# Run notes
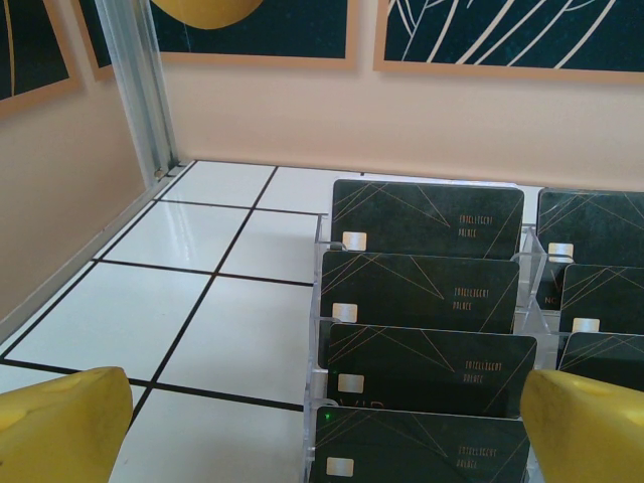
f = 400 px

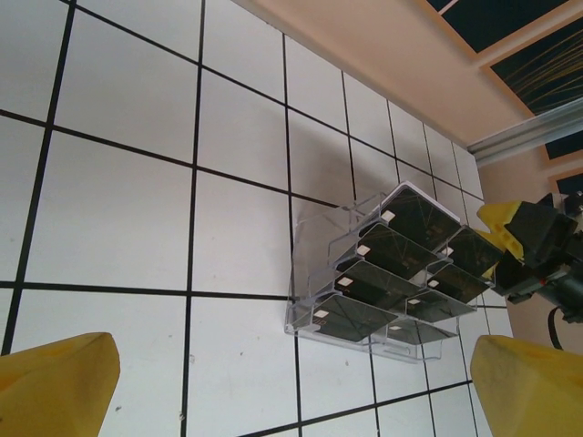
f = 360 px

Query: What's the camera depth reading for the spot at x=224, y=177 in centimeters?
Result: About 30.4 centimetres
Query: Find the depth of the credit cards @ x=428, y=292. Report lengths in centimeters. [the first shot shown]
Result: About 17.4 centimetres
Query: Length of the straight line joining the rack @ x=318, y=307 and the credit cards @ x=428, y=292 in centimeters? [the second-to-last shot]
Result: About 4.9 centimetres
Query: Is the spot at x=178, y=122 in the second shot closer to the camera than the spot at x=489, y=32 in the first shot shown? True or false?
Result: True
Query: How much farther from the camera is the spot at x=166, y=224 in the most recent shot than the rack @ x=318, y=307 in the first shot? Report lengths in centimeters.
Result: 7.8 centimetres
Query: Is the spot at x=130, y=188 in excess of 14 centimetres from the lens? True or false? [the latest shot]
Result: True
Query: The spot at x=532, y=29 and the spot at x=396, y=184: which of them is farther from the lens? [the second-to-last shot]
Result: The spot at x=532, y=29
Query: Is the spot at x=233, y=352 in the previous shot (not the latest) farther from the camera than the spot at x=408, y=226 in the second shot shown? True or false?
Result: False
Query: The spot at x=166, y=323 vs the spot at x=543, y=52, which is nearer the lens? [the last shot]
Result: The spot at x=166, y=323
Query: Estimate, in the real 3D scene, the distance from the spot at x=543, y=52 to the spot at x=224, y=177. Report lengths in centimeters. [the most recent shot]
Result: About 51.9 centimetres
